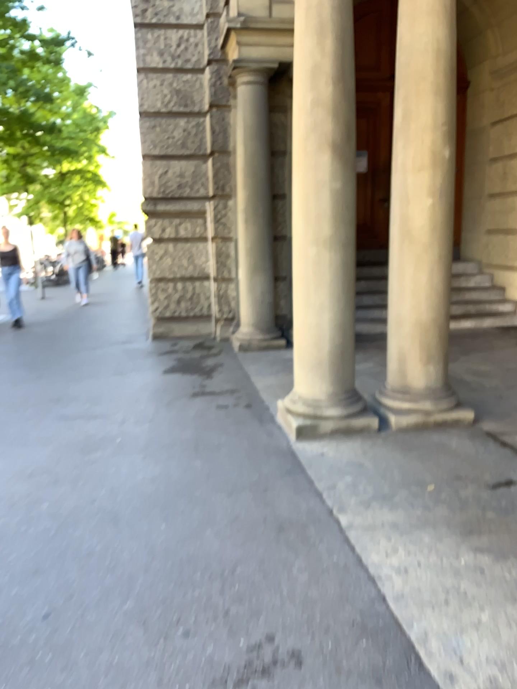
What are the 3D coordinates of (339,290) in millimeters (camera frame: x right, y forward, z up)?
(524, 3822, 341)

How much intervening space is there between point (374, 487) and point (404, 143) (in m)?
2.19

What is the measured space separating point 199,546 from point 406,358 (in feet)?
6.87

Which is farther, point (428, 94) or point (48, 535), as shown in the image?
point (428, 94)

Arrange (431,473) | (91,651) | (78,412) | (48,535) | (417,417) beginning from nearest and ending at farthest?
(91,651) → (48,535) → (431,473) → (417,417) → (78,412)

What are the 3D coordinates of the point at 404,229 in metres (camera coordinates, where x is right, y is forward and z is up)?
(0.96, 3.86, 0.76)

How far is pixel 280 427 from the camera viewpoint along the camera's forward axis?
13.3 ft

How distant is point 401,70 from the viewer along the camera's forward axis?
146 inches

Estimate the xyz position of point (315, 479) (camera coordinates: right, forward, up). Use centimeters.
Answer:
(31, 321, -75)

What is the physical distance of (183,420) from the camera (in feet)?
14.2

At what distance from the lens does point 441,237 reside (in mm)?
3787

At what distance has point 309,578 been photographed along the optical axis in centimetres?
230

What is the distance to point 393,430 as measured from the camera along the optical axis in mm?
3877

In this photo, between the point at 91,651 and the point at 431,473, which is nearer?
the point at 91,651

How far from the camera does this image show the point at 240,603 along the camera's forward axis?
217cm

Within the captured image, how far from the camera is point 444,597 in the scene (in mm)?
2148

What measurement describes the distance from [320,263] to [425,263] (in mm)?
706

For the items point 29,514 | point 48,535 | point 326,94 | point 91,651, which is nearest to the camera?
point 91,651

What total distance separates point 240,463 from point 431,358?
1.49 meters

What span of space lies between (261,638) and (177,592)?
0.43 metres

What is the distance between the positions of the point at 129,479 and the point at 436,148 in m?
2.79

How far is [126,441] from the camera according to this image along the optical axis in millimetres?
3932

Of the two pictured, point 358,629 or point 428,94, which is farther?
point 428,94
